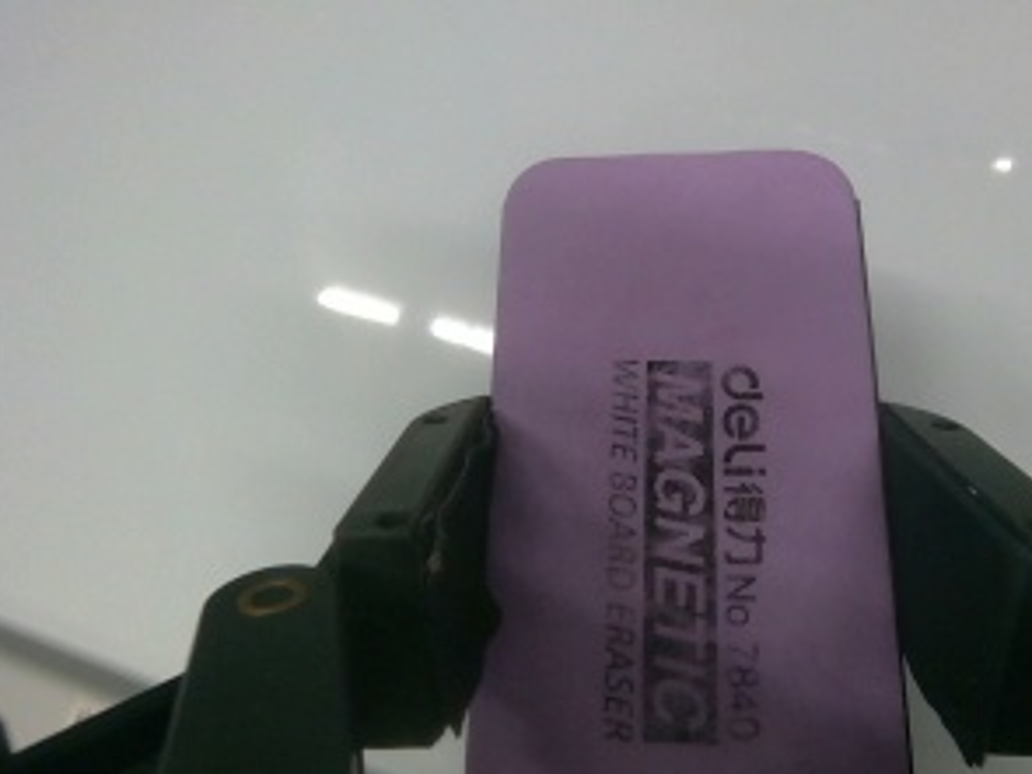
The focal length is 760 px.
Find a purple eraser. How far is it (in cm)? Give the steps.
Location: (690, 705)
Endpoints: (495, 497), (879, 497)
Apparent size = 879 - 495 = 384 px
Real size ≈ 4.3 cm
Depth = focal length * real size / apparent size = 760 * 4.3 / 384 = 8.5 cm
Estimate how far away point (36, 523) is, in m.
0.16
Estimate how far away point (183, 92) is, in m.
0.20
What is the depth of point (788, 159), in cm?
9.4
